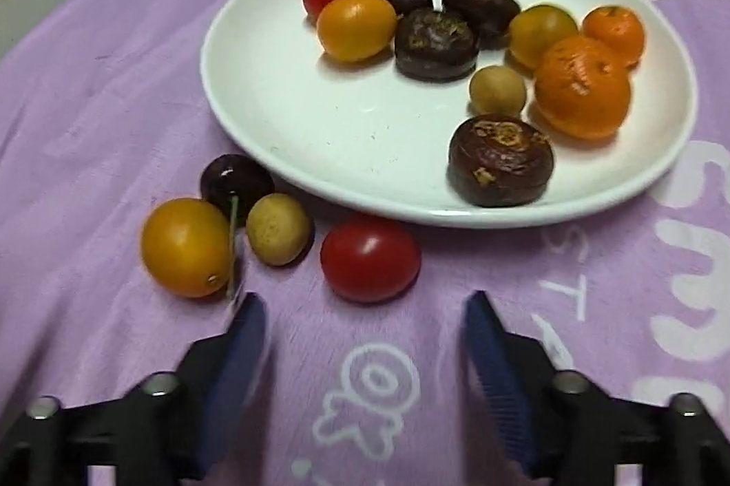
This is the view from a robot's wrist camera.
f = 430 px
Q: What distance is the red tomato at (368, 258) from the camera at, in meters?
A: 0.131
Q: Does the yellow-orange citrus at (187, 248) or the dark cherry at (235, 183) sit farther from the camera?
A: dark cherry
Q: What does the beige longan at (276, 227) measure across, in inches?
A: 0.9
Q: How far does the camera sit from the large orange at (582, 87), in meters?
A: 0.148
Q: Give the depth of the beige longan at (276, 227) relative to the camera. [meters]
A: 0.145
